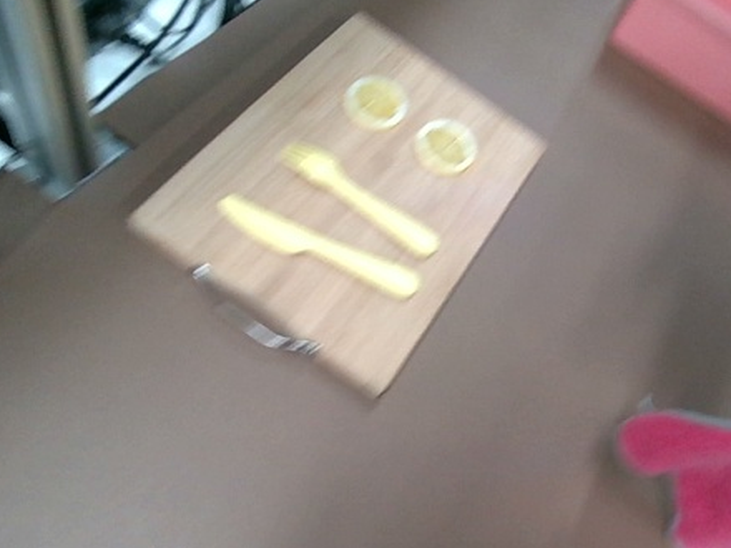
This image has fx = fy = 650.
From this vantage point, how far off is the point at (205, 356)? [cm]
Its depth is about 50.4 centimetres.
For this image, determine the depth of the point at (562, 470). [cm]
Looks like 53.1 centimetres.
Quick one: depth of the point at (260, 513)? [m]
I'd estimate 0.459 metres.
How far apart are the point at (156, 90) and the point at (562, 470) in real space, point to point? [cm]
I'd say 48.6 centimetres.
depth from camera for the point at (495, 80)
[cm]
Roughly 71.4 centimetres.
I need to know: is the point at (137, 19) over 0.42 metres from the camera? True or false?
true
